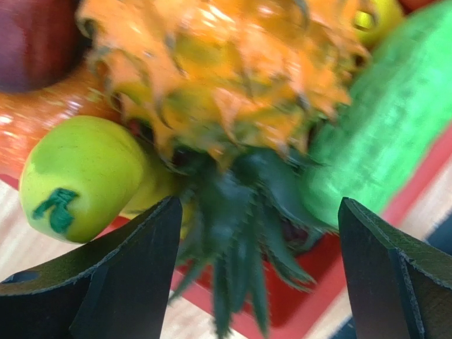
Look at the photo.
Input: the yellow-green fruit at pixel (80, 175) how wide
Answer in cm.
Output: 4.0 cm
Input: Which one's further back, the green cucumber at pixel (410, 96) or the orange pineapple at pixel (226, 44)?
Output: the green cucumber
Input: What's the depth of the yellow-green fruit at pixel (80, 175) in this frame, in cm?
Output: 10.3 cm
